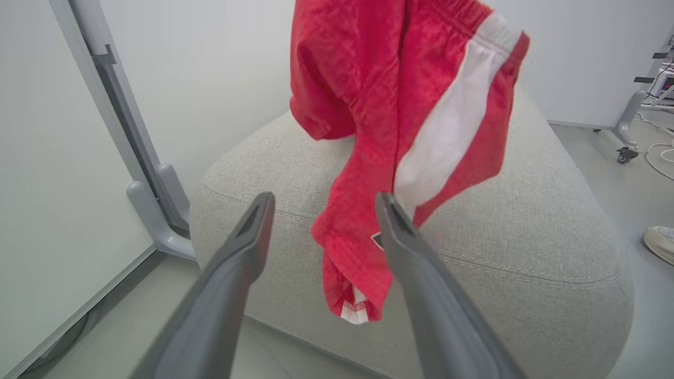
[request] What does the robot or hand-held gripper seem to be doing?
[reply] It seems to be handling a red and white piece of clothing, perhaps to pick it up or lay it out.
[request] Now determine: the wheeled stand at <626, 152> or the grey frame post at <149, 178>, which is farther from the camera?
[reply] wheeled stand
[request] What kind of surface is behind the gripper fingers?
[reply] It is a rounded, padded-looking surface covered in light grey fabric.
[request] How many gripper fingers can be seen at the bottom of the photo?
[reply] Two gripper fingers can be seen.
